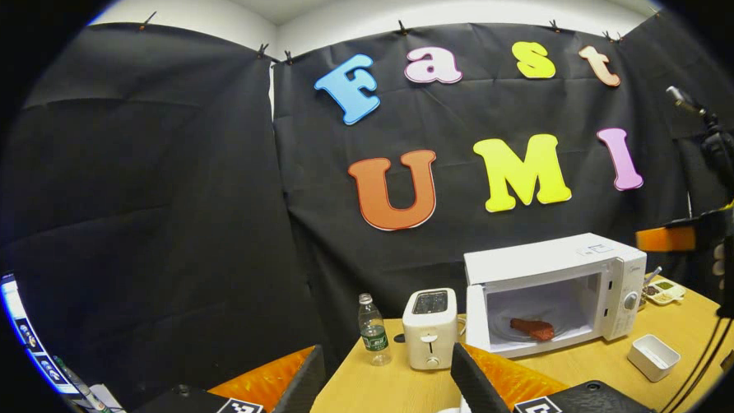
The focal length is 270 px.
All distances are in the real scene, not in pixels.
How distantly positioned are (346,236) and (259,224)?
0.297m

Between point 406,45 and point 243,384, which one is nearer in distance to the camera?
point 243,384

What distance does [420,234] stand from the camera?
857 mm

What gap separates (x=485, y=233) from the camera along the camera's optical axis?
0.813 meters

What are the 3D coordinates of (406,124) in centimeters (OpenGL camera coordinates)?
(13.3, 33.4, -89.1)

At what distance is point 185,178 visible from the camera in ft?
2.041

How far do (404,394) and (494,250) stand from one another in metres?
0.460

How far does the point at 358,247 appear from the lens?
0.887 metres

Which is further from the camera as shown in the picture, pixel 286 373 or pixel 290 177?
pixel 290 177

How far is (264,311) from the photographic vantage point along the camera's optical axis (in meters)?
0.728

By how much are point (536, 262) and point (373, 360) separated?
0.451 metres

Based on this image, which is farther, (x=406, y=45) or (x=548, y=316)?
(x=406, y=45)

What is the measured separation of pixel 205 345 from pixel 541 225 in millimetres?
1156

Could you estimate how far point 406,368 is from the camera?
0.483 m

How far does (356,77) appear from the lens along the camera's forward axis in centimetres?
92.6

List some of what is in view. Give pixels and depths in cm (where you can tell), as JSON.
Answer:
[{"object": "white box", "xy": [652, 355]}, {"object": "toaster", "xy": [429, 328], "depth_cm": 45.6}, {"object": "bottle", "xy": [371, 330], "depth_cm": 52.0}]

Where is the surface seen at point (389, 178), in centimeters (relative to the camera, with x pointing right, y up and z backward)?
(7.6, 10.8, -89.2)

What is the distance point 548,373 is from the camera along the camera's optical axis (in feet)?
1.043
